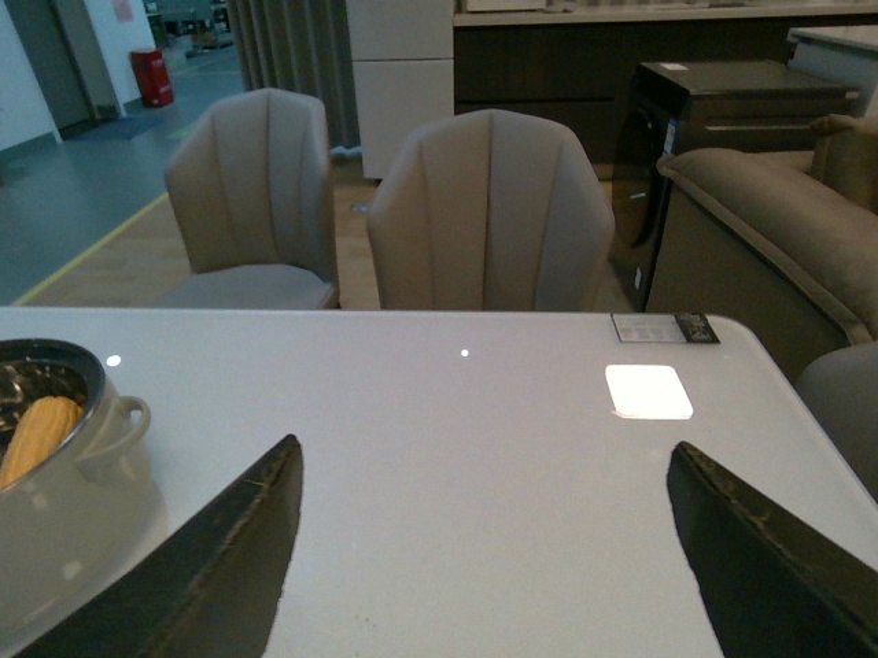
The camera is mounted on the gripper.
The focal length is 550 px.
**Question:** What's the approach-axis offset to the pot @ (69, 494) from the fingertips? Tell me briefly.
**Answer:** Around 20.7 centimetres to go.

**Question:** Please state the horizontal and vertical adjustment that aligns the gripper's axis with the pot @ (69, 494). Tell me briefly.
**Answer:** Jog 27.9 centimetres to the left and 22.8 centimetres down.

